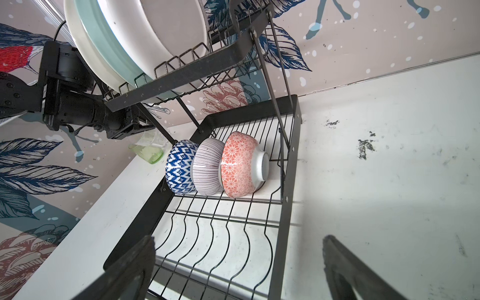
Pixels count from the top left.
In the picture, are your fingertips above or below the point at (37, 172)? below
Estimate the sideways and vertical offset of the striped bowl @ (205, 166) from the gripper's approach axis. left by 0.057 m and down by 0.076 m
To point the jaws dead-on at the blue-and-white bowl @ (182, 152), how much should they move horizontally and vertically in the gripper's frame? left by 0.112 m and down by 0.076 m
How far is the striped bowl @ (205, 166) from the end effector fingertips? 0.216 m
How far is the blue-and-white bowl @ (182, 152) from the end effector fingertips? 0.278 m
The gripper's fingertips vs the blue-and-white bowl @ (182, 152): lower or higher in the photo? lower
